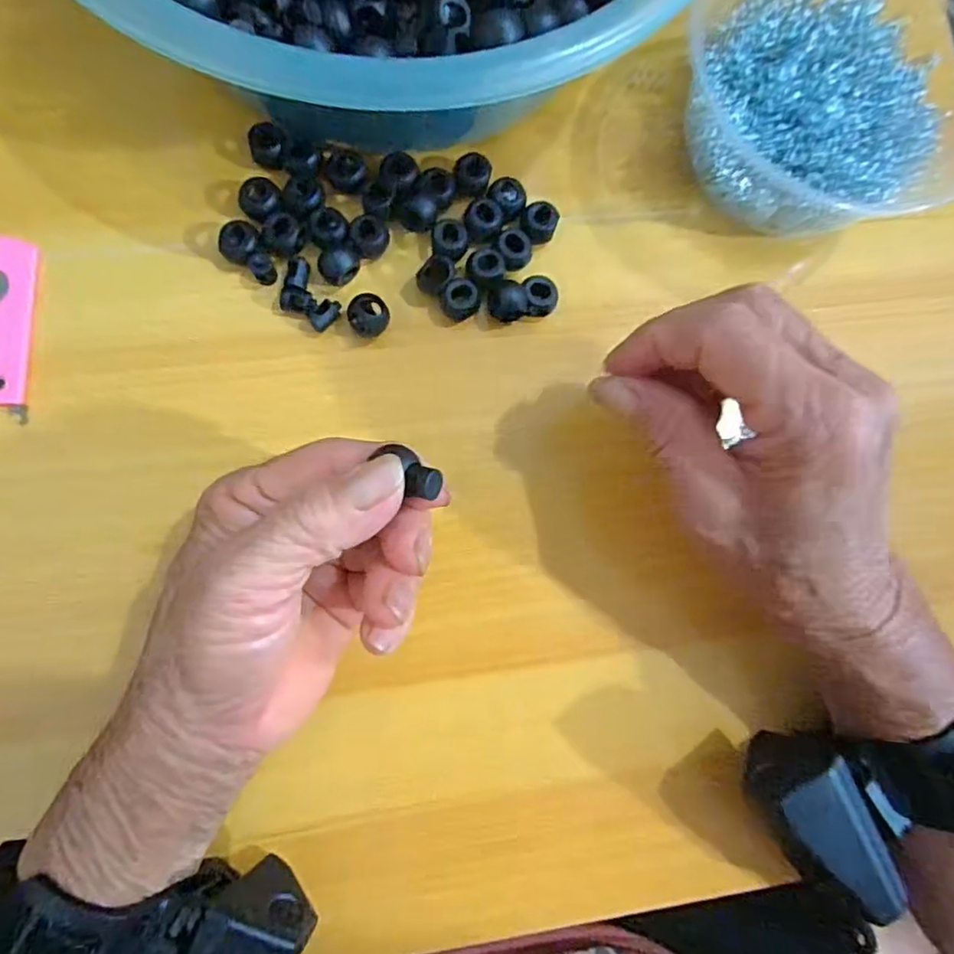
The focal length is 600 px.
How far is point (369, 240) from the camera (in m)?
0.261
